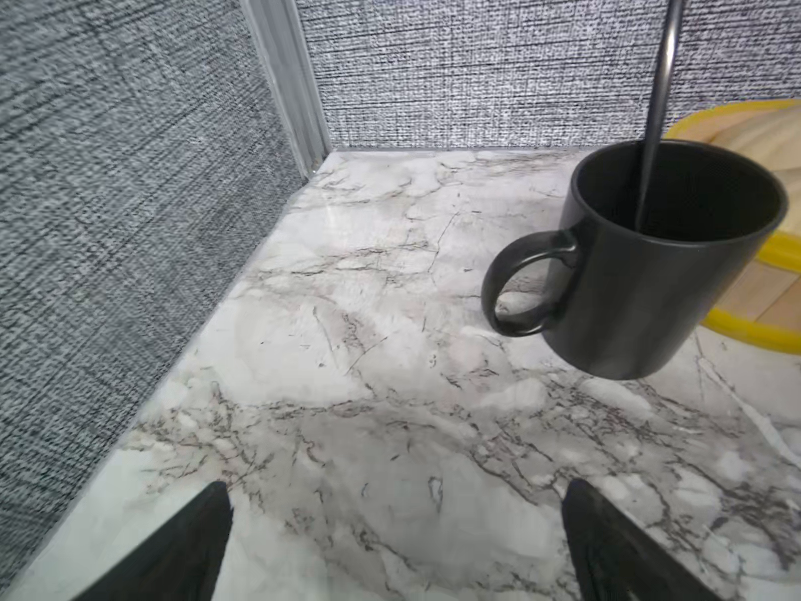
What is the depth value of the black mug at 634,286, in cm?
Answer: approx. 14.8 centimeters
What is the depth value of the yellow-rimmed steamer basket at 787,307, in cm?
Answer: approx. 17.6 centimeters
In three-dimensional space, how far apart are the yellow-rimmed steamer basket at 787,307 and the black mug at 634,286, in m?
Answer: approx. 0.105 meters
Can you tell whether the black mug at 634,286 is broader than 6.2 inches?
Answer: nope
